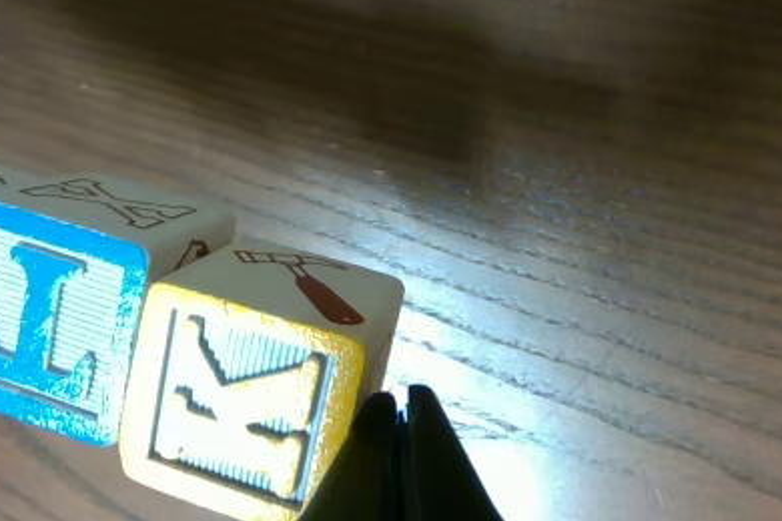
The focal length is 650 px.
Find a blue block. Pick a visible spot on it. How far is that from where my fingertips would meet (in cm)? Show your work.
Where the fingertips would meet: at (381, 445), depth ≈ 9.5 cm
Blue block: at (43, 281), depth ≈ 8.8 cm
Ahead = object depth - fingertip depth = 8.8 - 9.5 = -0.7 cm
Right of the fingertips ≈ -4.6 cm
Down from the fingertips ≈ -2.5 cm
Distance = √(ahead² + right² + down²) = √((-0.7)² + (-4.6)² + (-2.5)²) = 5.3 cm
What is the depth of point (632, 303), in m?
0.15
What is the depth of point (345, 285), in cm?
10.2
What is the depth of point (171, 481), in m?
0.09
